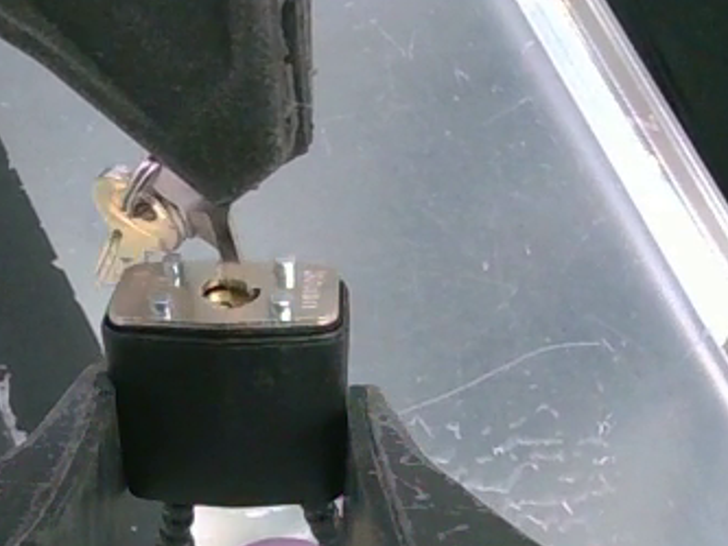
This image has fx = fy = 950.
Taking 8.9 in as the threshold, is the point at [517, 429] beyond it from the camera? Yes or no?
yes
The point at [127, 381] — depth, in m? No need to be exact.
0.13 m
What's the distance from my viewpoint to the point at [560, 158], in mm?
644 mm
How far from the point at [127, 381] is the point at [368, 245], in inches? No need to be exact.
17 in
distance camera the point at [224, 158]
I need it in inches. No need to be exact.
4 in
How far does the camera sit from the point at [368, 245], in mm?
546 mm
